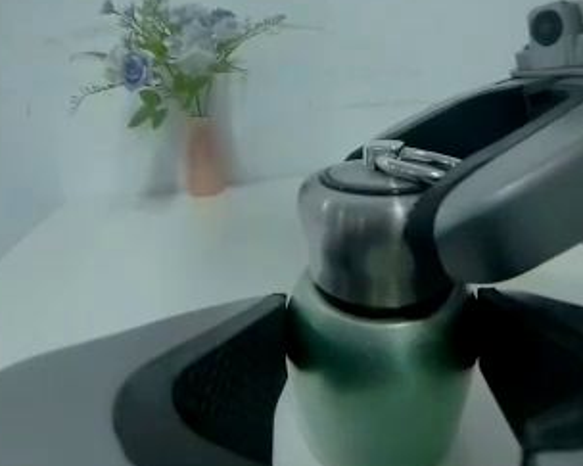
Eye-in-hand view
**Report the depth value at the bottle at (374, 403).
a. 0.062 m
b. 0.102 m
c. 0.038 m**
b

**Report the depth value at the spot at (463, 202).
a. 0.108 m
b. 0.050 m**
b

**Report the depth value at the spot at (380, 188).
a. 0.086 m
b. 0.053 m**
a

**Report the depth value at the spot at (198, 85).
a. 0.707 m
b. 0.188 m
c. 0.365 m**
c

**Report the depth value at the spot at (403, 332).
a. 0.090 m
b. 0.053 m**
a

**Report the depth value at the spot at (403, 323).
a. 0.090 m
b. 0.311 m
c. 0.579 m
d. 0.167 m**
a

